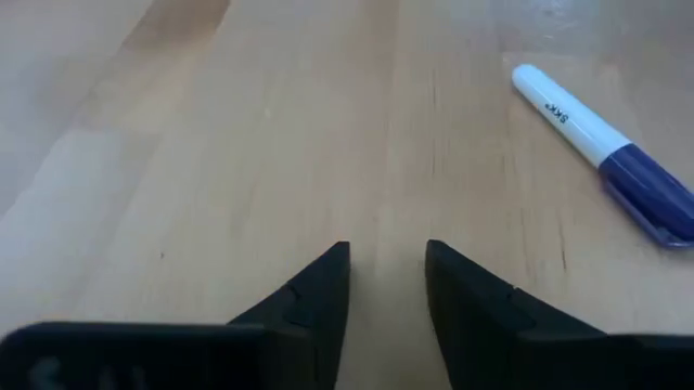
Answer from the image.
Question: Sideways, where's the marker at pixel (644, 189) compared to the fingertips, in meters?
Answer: 0.079 m right

